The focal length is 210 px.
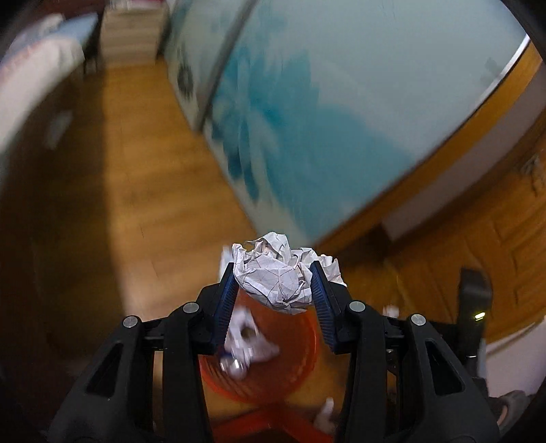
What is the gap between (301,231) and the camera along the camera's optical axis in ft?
2.096

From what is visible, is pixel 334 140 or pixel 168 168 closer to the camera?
pixel 334 140

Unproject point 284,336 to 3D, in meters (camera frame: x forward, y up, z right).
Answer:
(0.514, -0.323, 0.029)

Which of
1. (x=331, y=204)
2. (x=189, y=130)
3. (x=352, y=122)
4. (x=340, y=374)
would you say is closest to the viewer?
(x=352, y=122)

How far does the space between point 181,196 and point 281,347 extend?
0.619 m

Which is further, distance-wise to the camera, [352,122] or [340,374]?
[340,374]

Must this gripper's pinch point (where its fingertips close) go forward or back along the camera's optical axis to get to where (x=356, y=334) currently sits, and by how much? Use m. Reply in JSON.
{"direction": "back", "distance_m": 0.068}

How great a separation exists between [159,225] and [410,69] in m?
0.815

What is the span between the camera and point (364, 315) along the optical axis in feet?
0.219

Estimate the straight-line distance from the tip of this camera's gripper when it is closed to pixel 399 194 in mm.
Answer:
378

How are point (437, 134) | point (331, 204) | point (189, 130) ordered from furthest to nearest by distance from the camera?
point (189, 130) > point (331, 204) > point (437, 134)

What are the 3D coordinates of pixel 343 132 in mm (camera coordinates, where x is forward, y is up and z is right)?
(436, 200, 159)

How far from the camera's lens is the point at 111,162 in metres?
0.646

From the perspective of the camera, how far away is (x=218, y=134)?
2.728 feet

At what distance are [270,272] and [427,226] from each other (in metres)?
1.056

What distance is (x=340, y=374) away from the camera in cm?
62.6

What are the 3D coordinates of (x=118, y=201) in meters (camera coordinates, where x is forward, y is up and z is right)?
(0.599, 0.062, -0.551)

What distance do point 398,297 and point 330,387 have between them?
2.101ft

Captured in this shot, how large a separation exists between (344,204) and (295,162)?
18.4 cm

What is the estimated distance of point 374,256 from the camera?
1.035 metres

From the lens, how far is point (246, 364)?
1.510 feet

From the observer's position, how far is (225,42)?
58.2 cm

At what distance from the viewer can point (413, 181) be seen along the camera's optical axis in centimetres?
35.2

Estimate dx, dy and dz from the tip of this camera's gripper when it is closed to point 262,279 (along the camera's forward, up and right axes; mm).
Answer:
(-23, 3, -6)

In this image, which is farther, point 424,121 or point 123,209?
point 123,209

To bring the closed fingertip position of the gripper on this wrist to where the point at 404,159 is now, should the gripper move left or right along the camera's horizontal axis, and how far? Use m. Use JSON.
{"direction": "right", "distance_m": 0.261}

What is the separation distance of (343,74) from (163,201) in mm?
695
